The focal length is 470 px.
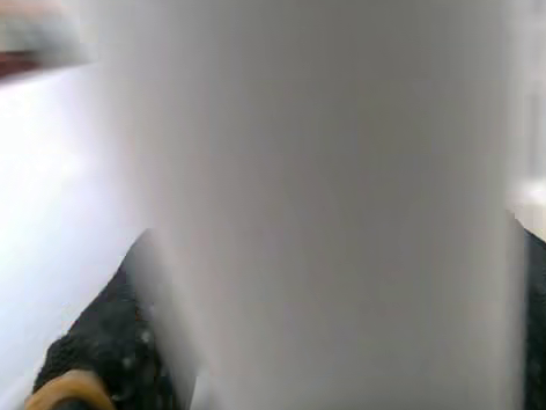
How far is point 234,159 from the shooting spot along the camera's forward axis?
0.056 meters

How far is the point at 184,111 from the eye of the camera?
0.181 feet

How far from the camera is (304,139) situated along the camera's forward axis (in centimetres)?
5.4

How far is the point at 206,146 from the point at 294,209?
1.3 cm

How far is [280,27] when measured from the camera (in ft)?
0.162

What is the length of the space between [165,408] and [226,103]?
43 millimetres

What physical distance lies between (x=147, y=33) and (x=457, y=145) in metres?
0.037

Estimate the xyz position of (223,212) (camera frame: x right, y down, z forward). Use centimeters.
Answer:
(-0.6, 0.1, 6.0)

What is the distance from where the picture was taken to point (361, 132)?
0.053 metres

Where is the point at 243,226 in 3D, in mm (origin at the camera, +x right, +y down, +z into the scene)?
(-4, 3, 60)

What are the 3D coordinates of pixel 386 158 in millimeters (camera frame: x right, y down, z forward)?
(13, -5, 54)

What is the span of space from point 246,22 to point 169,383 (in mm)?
49

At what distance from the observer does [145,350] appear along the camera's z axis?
0.063m

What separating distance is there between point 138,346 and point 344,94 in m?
0.042

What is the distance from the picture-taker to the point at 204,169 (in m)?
0.058

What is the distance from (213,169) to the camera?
0.189ft

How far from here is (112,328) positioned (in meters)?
0.063
